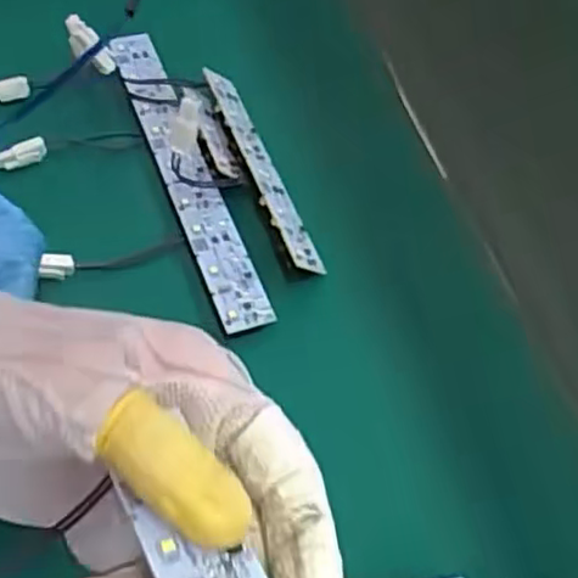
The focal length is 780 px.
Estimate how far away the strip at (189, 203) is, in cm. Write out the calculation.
Edge pixels: (124, 35), (254, 330)
Real size ≈ 16.4 cm
Apparent size = √((254 - 124)² + (330 - 35)²) = 322 px
Depth = focal length · real size / apparent size = 780 · 16.4 / 322 = 39.7 cm
